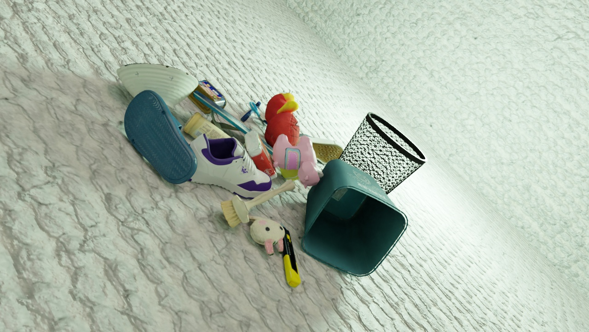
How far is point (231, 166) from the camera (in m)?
0.882
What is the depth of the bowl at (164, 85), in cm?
95.2
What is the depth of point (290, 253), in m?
0.883
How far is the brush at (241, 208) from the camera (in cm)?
92.4
